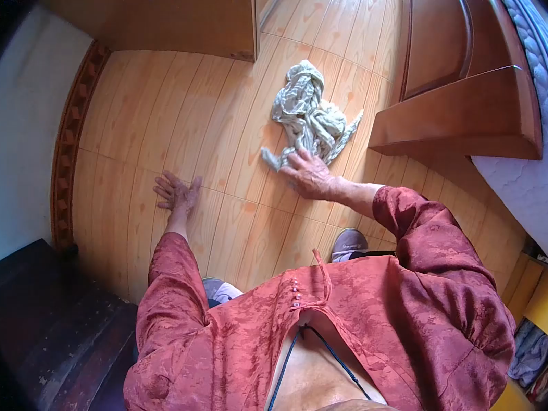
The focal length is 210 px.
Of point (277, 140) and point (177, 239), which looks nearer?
point (177, 239)

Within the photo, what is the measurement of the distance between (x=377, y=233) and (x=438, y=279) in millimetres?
494

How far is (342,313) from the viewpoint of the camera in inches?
9.08

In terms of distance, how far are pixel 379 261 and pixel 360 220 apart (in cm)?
34.1

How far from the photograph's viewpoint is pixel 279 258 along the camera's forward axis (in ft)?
1.989

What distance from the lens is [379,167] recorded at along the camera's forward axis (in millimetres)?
571

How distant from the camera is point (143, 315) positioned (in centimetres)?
22.4

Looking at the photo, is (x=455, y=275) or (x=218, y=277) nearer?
(x=455, y=275)

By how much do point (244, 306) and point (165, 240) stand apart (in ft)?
0.674

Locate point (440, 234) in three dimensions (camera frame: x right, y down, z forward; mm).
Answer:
(222, 39, 215)

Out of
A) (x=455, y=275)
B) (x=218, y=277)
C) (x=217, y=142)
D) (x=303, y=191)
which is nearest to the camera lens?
(x=455, y=275)

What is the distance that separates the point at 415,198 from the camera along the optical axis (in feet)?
0.960

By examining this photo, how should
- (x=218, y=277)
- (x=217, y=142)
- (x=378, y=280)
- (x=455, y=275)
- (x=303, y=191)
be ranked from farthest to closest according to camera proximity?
(x=218, y=277) > (x=217, y=142) > (x=303, y=191) > (x=378, y=280) > (x=455, y=275)

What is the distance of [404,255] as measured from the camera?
24.6 cm

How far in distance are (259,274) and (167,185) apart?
0.377 meters

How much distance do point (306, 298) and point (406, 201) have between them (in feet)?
0.741

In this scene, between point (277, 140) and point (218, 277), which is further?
point (218, 277)

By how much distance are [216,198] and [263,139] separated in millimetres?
206

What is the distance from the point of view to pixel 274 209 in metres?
0.580

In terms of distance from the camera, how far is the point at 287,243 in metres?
0.597

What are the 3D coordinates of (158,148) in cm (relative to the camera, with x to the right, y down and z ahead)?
(-34.4, -16.5, 53.6)

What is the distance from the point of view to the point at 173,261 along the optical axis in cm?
33.6

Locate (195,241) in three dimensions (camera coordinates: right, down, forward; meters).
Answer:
(-0.235, 0.107, 0.592)
